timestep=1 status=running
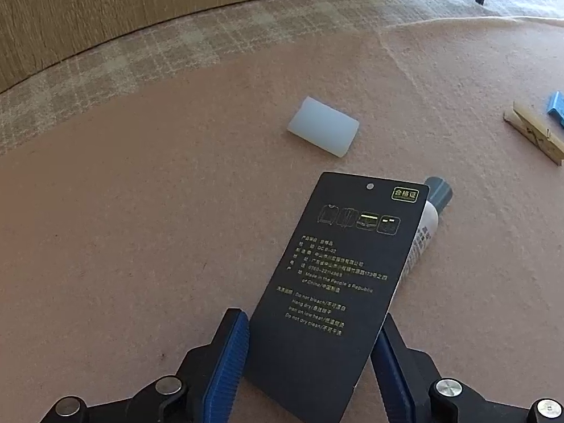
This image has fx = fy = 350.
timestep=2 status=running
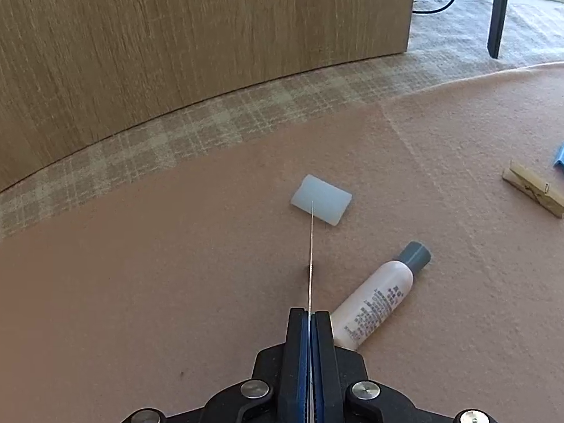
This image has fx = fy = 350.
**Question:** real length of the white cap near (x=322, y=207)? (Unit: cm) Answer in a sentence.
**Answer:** That's around 3 centimeters.

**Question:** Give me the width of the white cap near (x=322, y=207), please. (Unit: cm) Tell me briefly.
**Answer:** Close to 2 centimeters.

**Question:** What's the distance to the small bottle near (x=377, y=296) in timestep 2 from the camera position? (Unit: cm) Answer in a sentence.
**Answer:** The depth is 16 centimeters.

